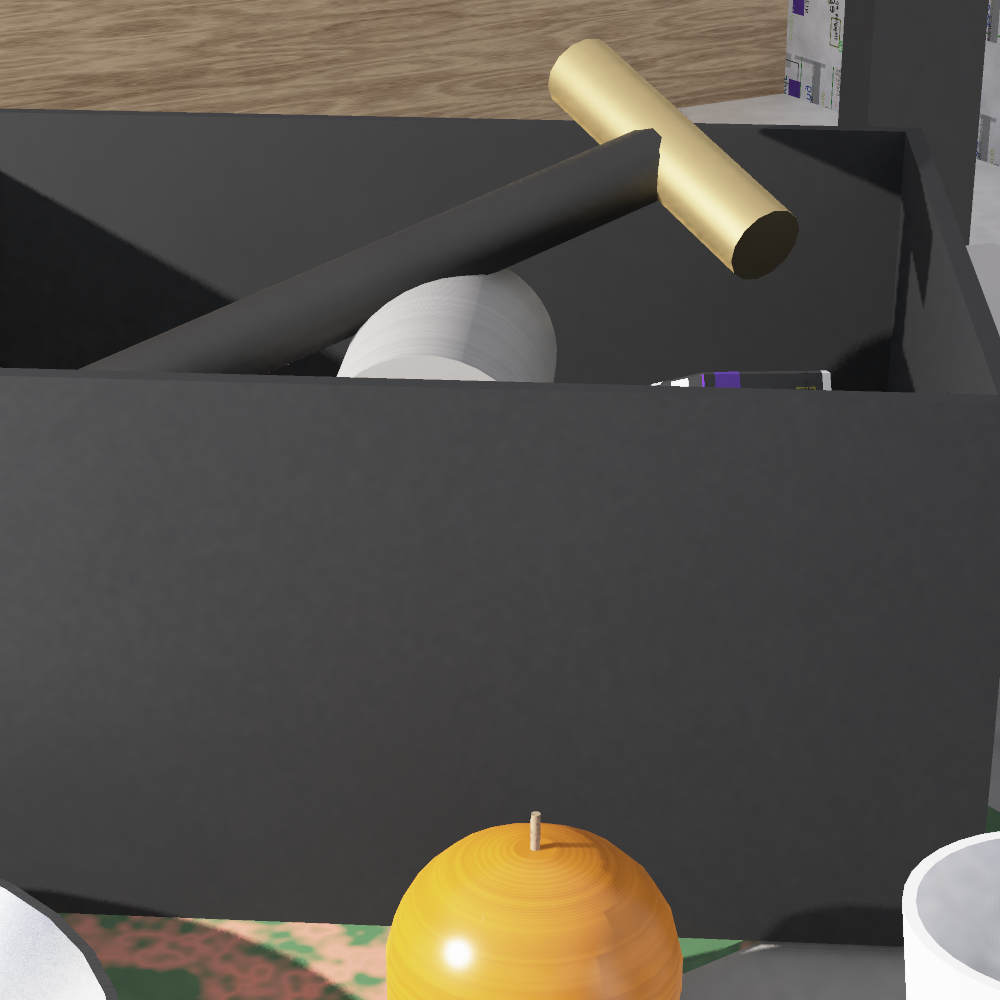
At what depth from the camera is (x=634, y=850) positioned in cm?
71.9

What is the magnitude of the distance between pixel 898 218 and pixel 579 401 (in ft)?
1.035

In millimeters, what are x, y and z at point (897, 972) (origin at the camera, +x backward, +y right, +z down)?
(-718, 115, 137)

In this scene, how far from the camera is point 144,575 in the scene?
0.695 m

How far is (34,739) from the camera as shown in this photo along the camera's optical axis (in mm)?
718

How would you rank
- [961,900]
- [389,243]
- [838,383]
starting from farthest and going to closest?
[838,383], [389,243], [961,900]

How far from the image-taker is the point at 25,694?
2.337ft

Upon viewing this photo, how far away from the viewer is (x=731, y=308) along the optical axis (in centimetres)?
96.1

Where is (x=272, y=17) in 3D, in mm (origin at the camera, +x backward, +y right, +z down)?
(-4565, -419, -889)

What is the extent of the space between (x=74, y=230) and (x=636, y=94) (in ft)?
0.822

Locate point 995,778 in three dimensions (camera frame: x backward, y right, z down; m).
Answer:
(-0.825, 0.165, 0.093)

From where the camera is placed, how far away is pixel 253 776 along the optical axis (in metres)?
0.718

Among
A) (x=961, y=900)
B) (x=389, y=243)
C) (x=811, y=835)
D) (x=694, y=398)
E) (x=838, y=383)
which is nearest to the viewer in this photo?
(x=961, y=900)

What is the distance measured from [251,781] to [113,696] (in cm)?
4.7

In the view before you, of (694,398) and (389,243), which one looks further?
(389,243)

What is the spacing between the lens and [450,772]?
713mm

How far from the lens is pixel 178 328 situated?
770 mm

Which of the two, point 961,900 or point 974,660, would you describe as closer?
point 961,900

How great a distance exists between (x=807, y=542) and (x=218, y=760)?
181 mm

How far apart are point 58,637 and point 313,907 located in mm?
111

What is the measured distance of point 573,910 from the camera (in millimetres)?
619

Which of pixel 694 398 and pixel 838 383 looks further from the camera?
pixel 838 383

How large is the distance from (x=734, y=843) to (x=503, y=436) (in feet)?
0.463
